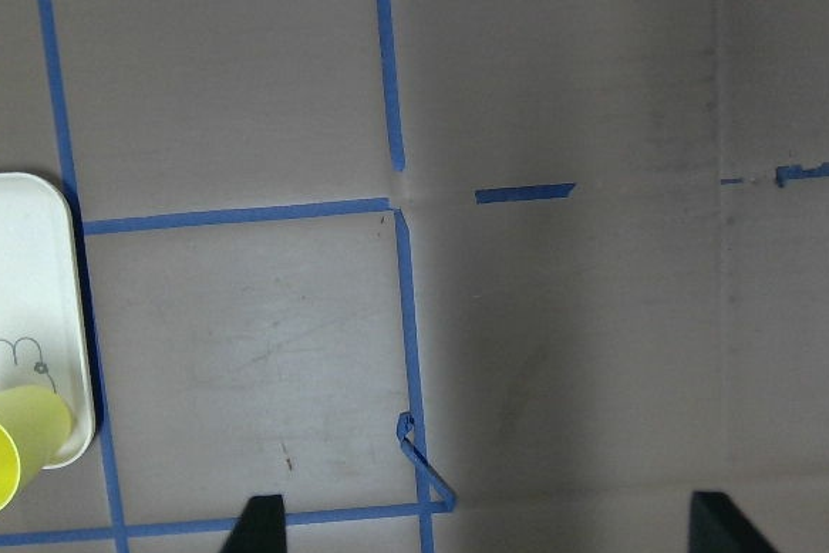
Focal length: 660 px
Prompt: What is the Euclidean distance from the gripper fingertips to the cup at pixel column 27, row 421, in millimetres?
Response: 411

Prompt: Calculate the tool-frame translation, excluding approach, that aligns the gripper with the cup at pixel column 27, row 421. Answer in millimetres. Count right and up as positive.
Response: (-292, -79)

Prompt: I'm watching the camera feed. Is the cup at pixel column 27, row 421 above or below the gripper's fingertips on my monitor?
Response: above

